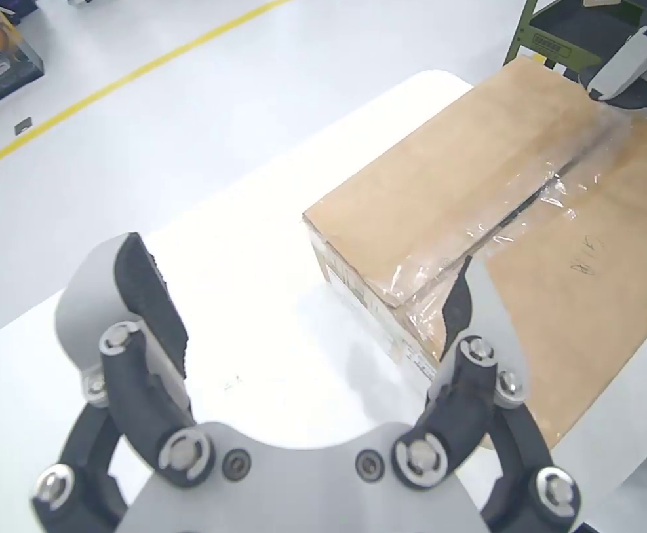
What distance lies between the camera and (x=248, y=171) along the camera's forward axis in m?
1.316

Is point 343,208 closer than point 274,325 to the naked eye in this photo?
Yes

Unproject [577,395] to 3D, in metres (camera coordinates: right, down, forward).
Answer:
(0.163, 0.083, 0.204)

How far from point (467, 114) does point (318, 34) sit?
1.835 m

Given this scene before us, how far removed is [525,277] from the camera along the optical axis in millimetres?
236

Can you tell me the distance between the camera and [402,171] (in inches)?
11.25

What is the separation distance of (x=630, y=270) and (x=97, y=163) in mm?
1895

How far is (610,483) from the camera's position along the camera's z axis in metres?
0.309

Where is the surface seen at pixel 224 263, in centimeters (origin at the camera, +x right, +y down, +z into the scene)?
(-14.6, -0.4, 45.5)

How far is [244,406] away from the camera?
37.8cm

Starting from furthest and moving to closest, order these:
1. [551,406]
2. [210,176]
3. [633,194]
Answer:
[210,176]
[633,194]
[551,406]

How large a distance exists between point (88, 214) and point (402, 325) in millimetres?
1578

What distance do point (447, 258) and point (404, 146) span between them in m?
0.121

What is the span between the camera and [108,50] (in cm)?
187.8

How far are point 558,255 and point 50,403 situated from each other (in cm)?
60.6

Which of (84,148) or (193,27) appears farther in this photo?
(193,27)

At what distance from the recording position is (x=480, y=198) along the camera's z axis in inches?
10.46

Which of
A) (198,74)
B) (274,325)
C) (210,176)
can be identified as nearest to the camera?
(274,325)

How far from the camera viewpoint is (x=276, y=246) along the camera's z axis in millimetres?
456

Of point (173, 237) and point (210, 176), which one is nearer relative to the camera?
point (173, 237)

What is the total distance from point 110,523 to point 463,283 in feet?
0.384

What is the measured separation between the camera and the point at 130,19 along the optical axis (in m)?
2.036

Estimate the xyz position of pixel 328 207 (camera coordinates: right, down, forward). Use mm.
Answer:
(5, -53, 280)
